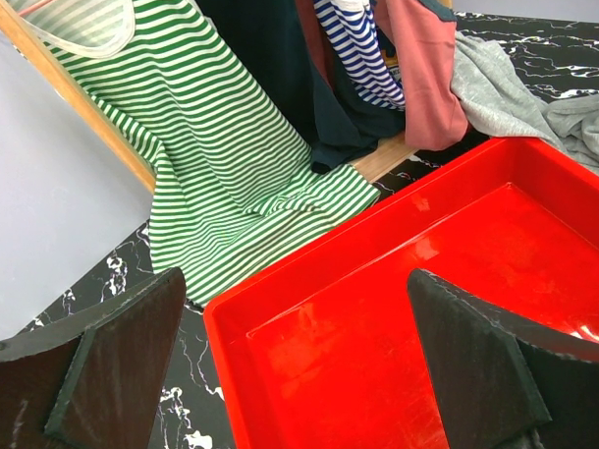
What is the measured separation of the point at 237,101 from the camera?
1.409 feet

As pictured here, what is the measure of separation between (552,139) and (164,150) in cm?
50.0

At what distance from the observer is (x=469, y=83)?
0.472m

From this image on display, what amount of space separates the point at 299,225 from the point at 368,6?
0.932 feet

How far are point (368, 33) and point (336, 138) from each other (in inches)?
5.72

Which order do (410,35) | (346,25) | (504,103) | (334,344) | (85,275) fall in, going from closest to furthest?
(346,25), (410,35), (334,344), (504,103), (85,275)

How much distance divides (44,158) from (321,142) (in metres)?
0.417

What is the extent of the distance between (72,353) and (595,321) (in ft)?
1.469

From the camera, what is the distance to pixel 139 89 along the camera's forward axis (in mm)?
452

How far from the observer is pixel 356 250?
474mm

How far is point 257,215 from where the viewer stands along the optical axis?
57.8 centimetres

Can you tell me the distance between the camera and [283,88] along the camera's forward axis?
19.22 inches

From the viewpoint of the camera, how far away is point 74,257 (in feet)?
2.202

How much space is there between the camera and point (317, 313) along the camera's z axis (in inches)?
18.73

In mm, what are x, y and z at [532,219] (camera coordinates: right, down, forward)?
(280, -6, 452)

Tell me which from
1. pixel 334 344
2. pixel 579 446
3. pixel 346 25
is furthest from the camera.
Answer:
pixel 334 344

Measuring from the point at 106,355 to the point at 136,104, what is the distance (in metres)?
0.459

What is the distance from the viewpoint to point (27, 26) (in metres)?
0.397

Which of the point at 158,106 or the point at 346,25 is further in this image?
the point at 158,106

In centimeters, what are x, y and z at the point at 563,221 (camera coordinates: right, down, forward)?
(30.4, -0.3, 43.3)

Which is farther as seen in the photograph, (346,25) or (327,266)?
(327,266)

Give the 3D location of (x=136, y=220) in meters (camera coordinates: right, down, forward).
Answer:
(-0.306, -0.007, 0.718)
